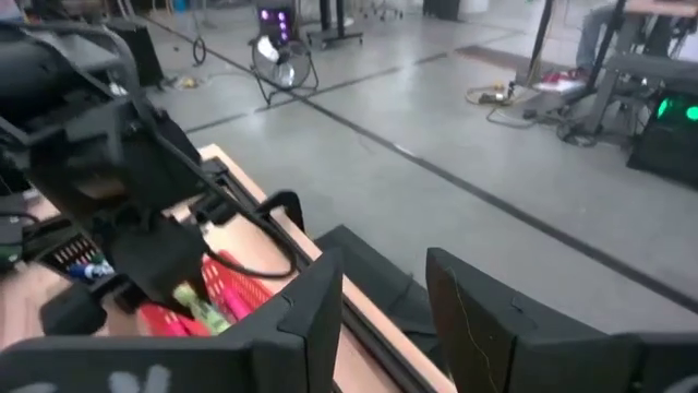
> Pick the nearer of the surface at (543, 111) and the surface at (627, 176).
surface at (627, 176)
> what is distance of the surface at (243, 132) to the camera
Give it in m. Number only.
2.76
> How distant is the surface at (217, 64) from the surface at (627, 176)? Give it in m. Number only.
4.09
> The surface at (408, 75) — depth? Give it in m. Number only.
3.64
